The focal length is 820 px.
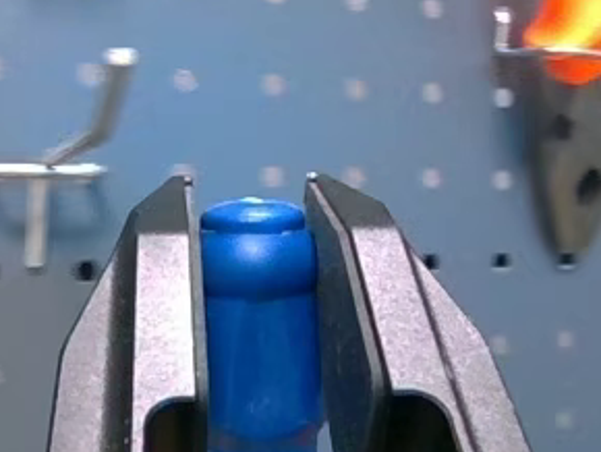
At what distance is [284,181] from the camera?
25.8 centimetres

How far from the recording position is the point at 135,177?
0.785 feet

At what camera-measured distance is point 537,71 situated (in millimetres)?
291

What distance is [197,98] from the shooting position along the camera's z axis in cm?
24.7

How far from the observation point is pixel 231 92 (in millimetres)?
250

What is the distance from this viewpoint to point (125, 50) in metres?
0.233
